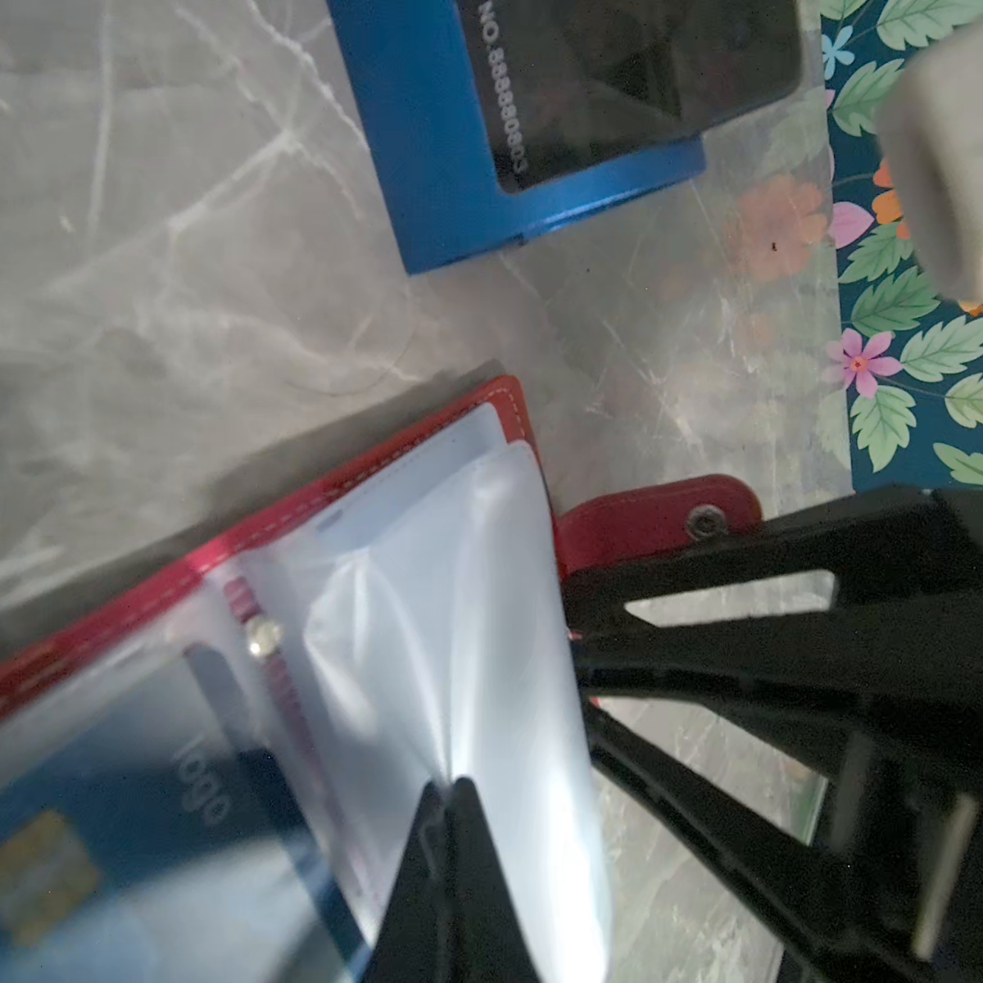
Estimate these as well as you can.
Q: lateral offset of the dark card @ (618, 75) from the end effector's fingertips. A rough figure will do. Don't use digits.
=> three centimetres right
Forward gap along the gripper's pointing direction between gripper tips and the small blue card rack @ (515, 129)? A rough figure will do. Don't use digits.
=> five centimetres
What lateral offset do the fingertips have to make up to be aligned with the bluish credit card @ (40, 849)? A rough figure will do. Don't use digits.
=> five centimetres left
